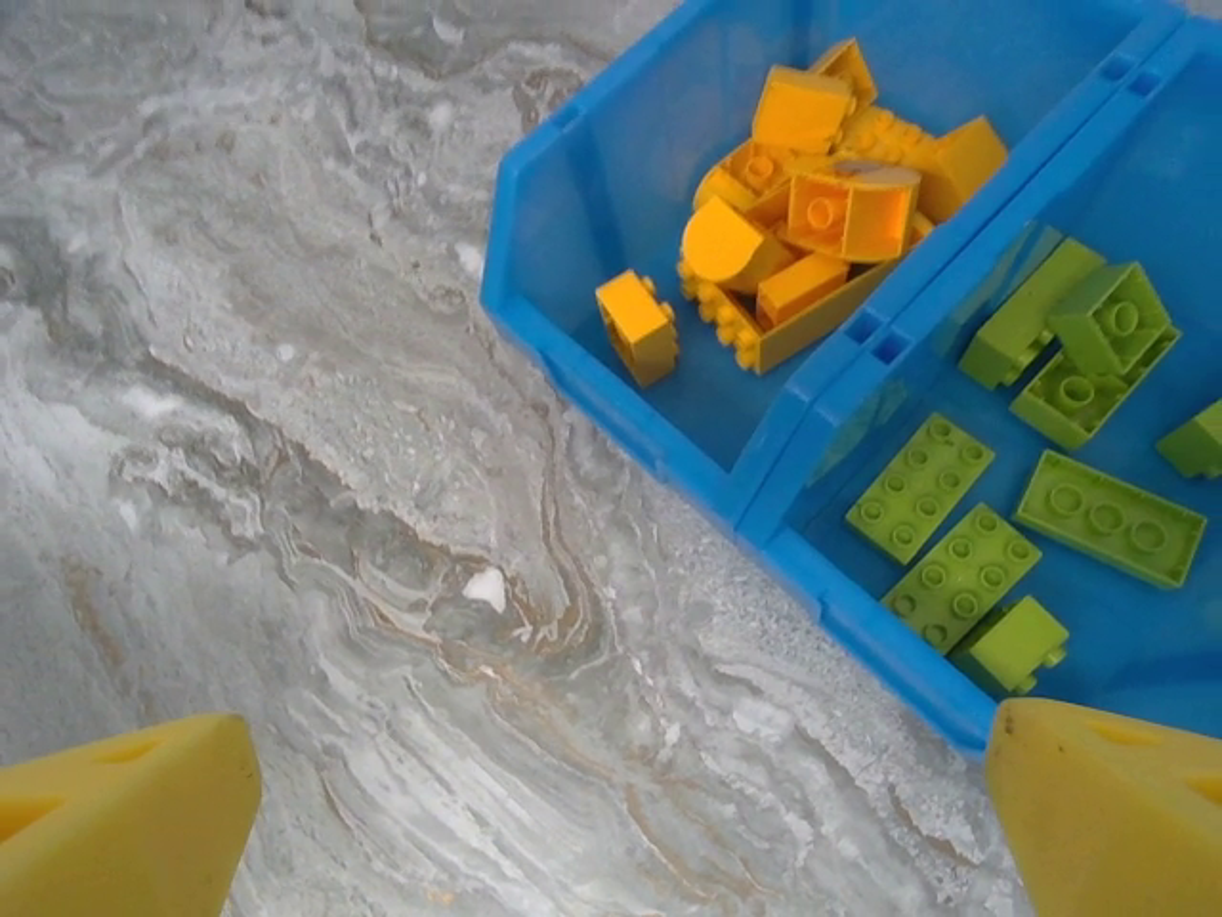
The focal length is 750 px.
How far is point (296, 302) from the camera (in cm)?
41.6
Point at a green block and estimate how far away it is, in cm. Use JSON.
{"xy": [940, 463], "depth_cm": 31.9}
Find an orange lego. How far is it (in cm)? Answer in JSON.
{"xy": [638, 323], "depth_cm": 32.0}
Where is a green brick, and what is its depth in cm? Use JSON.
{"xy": [965, 574], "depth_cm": 30.2}
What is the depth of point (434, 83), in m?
0.458
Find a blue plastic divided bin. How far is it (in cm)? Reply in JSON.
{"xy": [1131, 186], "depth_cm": 30.5}
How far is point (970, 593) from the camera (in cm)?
29.9
